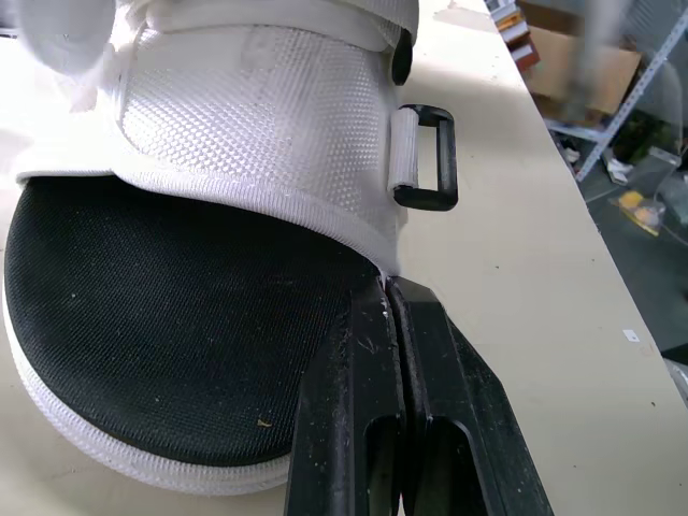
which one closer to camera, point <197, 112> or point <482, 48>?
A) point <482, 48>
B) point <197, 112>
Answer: B
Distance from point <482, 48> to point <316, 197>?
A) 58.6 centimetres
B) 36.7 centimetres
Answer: B
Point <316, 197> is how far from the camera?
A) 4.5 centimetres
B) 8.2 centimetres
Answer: B
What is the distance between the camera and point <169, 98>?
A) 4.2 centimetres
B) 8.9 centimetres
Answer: B
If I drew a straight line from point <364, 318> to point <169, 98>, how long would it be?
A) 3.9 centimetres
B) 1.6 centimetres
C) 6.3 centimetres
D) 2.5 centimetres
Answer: C
